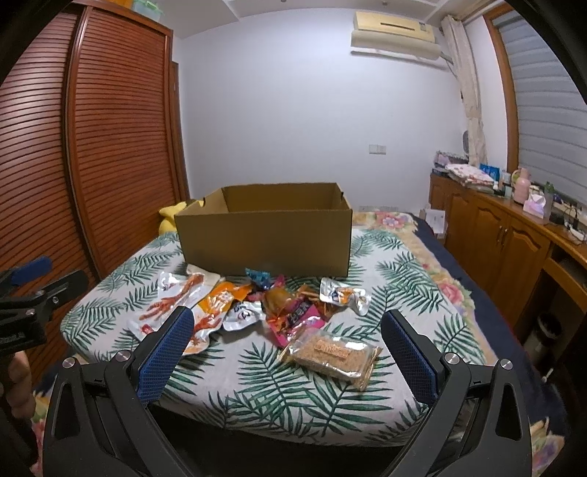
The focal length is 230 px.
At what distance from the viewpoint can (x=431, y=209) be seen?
5.867 ft

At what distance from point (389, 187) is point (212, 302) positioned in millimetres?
2162

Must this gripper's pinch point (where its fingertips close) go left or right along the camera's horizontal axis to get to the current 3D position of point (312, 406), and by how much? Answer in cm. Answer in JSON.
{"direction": "right", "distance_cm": 2.3}

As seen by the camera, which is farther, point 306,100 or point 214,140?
point 214,140

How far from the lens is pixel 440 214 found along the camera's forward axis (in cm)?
170.5

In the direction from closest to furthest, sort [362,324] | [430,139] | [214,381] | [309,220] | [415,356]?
[415,356]
[214,381]
[362,324]
[309,220]
[430,139]

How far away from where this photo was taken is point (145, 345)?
70 mm

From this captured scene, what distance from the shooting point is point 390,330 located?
96 millimetres

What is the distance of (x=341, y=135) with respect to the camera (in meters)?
1.894

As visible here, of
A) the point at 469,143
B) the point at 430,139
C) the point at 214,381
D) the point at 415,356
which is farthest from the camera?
the point at 430,139

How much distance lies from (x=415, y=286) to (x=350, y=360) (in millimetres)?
210

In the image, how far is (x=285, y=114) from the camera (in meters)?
1.867

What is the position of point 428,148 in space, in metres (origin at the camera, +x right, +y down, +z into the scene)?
(1.416, -0.953, 1.793)

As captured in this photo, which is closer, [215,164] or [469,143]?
[469,143]

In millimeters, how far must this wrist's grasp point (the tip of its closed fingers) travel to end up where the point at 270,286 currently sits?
217

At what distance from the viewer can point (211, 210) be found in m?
0.508

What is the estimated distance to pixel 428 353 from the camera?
0.067m

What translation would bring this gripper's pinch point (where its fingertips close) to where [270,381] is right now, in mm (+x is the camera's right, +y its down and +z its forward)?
(-19, 111, 80)

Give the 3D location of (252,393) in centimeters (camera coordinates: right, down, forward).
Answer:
(-3.5, 15.3, 19.2)

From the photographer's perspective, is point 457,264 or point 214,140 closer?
point 457,264

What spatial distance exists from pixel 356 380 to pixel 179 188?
55.37 inches

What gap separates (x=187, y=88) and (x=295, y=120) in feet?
4.029

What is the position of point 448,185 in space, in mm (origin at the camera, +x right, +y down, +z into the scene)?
(1414, -505, 1573)

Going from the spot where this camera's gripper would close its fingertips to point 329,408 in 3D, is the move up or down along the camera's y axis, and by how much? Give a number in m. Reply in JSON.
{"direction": "down", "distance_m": 0.124}

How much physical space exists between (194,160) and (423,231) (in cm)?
220.0

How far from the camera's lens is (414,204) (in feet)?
6.797

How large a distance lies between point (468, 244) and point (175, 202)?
2084mm
